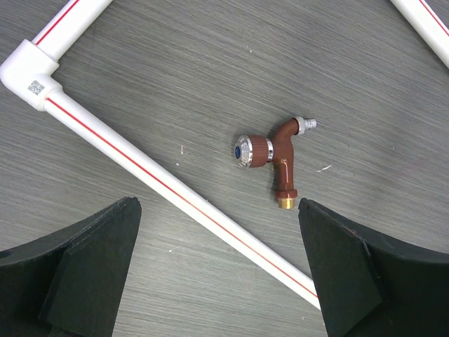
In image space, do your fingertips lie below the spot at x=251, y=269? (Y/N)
N
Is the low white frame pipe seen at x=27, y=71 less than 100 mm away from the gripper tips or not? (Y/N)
N
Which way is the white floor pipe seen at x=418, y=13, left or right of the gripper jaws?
right
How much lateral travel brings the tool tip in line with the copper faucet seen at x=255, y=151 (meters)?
0.037 m to the right
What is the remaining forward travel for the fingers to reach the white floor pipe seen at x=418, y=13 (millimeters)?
301 mm
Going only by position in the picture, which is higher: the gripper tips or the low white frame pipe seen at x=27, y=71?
the low white frame pipe seen at x=27, y=71
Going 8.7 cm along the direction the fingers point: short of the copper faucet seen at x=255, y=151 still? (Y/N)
Y
